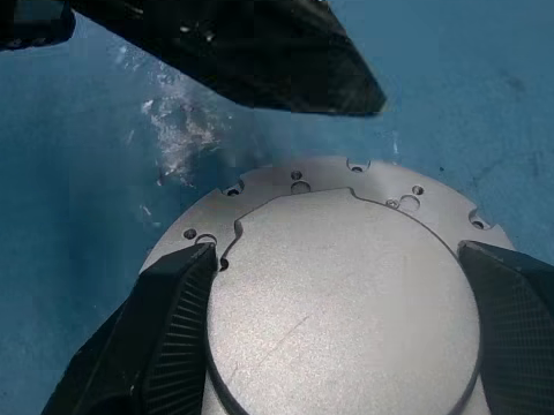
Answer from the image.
Are the camera and the spot at pixel (30, 214) separated by more than 0.07 m? Answer: yes
Determine whether the spot at pixel (338, 171) is positioned farther from the camera than the lid at pixel (344, 324). Answer: yes
Give the depth of the spot at pixel (469, 111) relative to the camera. Answer: About 0.175 m from the camera.
Depth-wise, which is further back, the spot at pixel (82, 153) or the spot at pixel (462, 255)? Answer: Probably the spot at pixel (82, 153).
Checking: how far is the spot at pixel (337, 28) from my camera right now? Answer: Its depth is about 0.083 m.
Could you estimate how far the spot at pixel (357, 346) is from the camera? Answer: 0.084 m, roughly.
